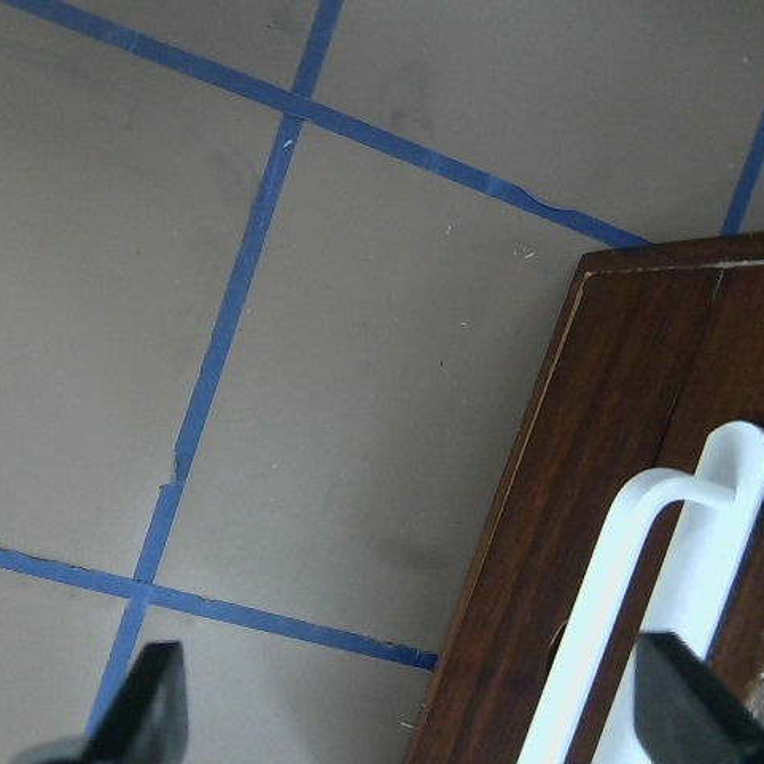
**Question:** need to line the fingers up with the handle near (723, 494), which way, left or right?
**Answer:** The answer is right.

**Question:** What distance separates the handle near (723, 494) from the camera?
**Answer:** Somewhere near 8.9 in.

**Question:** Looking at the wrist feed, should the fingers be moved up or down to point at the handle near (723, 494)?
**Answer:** Looks like up.

